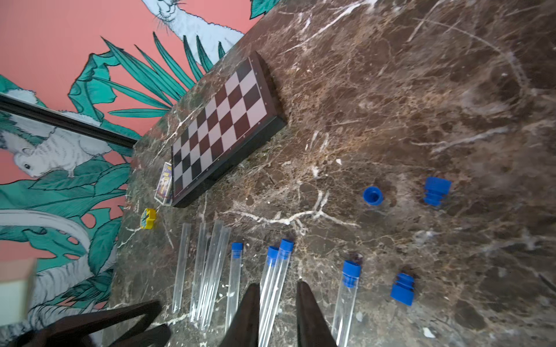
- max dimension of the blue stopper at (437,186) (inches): 0.8
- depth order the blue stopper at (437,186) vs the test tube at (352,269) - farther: test tube
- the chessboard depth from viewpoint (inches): 12.3
